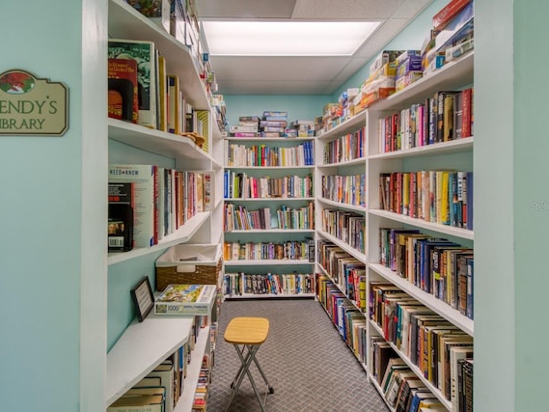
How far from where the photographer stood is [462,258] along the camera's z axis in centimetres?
145

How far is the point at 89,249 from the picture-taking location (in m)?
0.76

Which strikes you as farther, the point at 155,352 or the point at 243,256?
the point at 243,256

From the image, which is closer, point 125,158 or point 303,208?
point 125,158

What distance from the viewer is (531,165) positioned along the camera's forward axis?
98 cm

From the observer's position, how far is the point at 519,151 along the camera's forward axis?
3.21 ft

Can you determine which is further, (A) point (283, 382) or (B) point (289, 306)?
(B) point (289, 306)

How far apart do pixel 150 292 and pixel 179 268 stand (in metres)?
0.25

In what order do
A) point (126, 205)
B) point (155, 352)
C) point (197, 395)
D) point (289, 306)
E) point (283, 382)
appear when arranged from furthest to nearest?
point (289, 306) > point (283, 382) > point (197, 395) > point (155, 352) > point (126, 205)

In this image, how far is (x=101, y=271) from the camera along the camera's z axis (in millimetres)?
808

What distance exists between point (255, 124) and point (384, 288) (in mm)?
2735

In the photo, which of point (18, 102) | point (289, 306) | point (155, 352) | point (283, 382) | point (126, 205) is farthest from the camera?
point (289, 306)

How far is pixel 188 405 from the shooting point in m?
1.42

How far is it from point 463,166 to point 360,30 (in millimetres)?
1514

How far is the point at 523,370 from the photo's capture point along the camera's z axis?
3.26ft

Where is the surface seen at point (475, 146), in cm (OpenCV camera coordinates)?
(71, -21, 114)

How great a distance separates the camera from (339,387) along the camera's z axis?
7.56 feet

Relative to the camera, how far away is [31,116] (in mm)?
728

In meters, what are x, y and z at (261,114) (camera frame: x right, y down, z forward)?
(-0.18, -1.31, 4.49)

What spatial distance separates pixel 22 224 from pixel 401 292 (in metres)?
2.10

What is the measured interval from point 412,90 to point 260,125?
264cm

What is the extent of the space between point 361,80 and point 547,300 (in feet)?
9.70

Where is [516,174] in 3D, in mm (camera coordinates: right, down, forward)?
(738, -97, 981)
